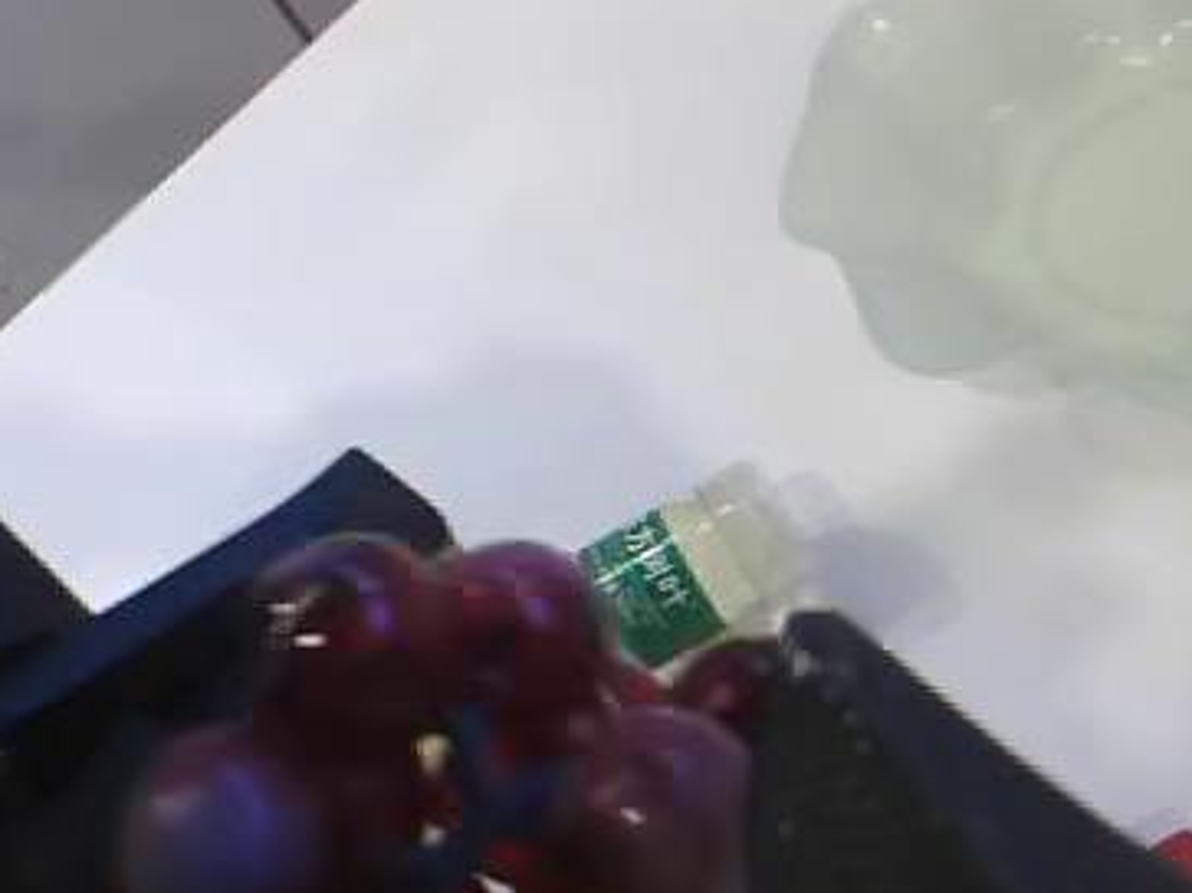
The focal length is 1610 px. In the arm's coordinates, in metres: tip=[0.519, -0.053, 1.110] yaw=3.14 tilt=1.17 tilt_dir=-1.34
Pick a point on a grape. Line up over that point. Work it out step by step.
Grape: at (425, 812)
Where the gripper would land: (508, 806)
Error right in the image ≈ -0.007 m
Error up in the image ≈ 0.000 m
Image right, in the arm's axes = (cos(yaw), sin(yaw)) = (cos(3.14), sin(3.14)) = (-1.000, 0.002)
Image up, in the arm's axes = (-sin(yaw), cos(yaw)) = (-0.002, -1.000)
Move = error right · image right + error up · image up = -0.007 · (-1.000, 0.002) + 0.000 · (-0.002, -1.000) = (0.007, 0.000) m
Goal = tip + move = (0.519, -0.053) + (0.007, 0.000) = (0.526, -0.053) m
Distance to move = √(0.007² + 0.000²) = 0.007 m
Lined up before the move (within 0.02 m)? 0.007 < 0.02, so yes
